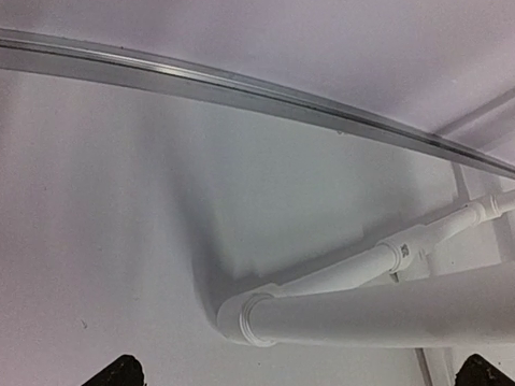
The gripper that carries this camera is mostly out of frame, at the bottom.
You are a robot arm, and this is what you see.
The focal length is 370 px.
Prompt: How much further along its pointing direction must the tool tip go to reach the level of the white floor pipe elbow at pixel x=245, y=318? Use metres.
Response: around 0.100 meters

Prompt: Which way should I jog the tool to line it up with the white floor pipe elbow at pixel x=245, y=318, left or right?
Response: left

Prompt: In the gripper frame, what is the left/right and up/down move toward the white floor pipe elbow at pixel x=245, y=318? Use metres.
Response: left: 0.037 meters, down: 0.077 meters

